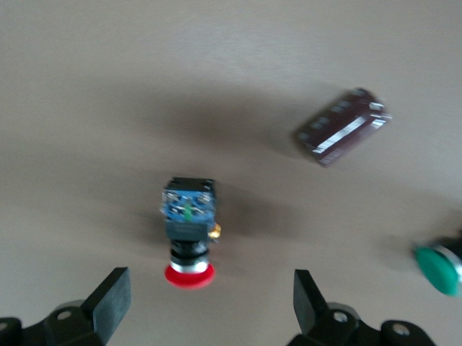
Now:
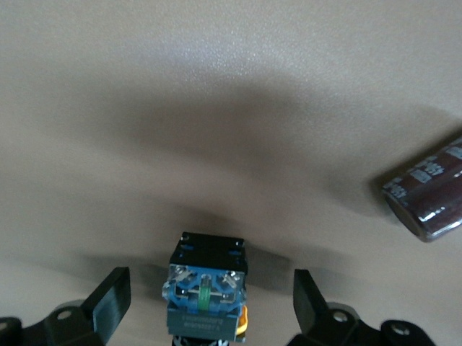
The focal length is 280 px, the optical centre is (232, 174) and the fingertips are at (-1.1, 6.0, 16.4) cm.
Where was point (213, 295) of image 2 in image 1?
[193, 210]
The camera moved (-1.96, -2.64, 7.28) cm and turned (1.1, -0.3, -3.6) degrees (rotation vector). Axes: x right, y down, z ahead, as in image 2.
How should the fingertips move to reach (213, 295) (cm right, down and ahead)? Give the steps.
Same point in image 1: (193, 210)
Lens distortion: small
With the camera's turn undone = (193, 210) rotated by (-1.1, 0.3, 3.6) degrees = (192, 213)
Parallax in y = 213 - 295 = -82 px
Pixels from centre = 213 - 174 = 39 px
Depth = (focal length · move down - pixels from centre · move ahead) / parallax = (280 · (-2.64) - 39 · 7.28) / (-82) = (-739.2 - 283.92) / (-82) = -1023.12 / (-82) = 12.5 cm
Right of the camera = (x - centre x) · depth / focal length = (213 - 232) · 12.5 / 280 = -0.8 cm
Down from the camera = (y - centre y) · depth / focal length = (295 - 174) · 12.5 / 280 = 5.4 cm
From the fingertips = (right, down, depth) - fingertips = (-0.8, 5.4, 12.5) - (-1.1, 6.0, 16.4) = (0.3, -0.6, -3.9) cm
Would closing now pinch that exact spot? maybe
